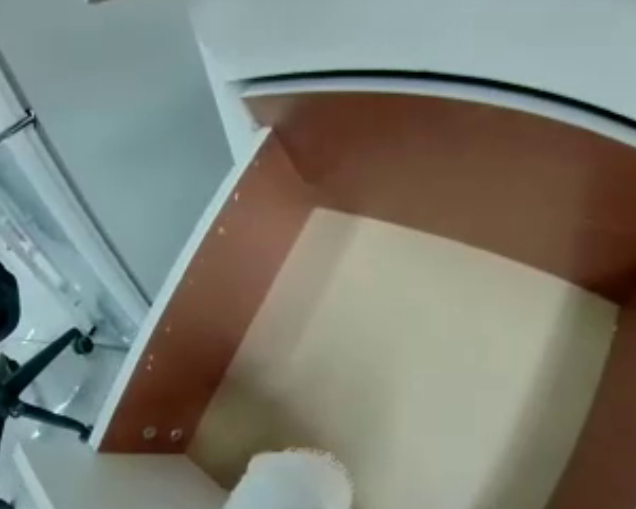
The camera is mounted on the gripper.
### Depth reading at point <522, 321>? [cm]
21.2 cm

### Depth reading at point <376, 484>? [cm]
17.9 cm

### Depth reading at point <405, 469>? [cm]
18.0 cm

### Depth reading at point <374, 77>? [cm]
17.9 cm

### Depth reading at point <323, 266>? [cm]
28.7 cm

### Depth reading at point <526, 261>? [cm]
23.2 cm

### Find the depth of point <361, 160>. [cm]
24.0 cm

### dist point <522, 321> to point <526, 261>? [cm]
4.7 cm

